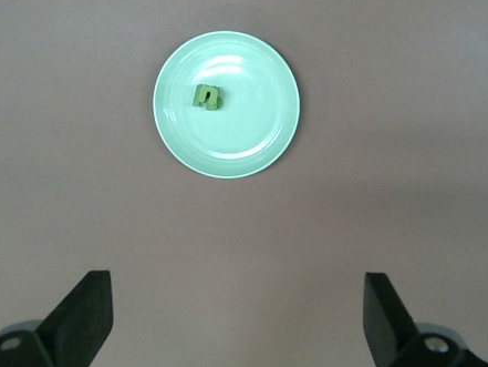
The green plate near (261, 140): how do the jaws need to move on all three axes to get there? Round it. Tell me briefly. The move is 1 centimeter to the right, 2 centimeters up and 44 centimeters forward.
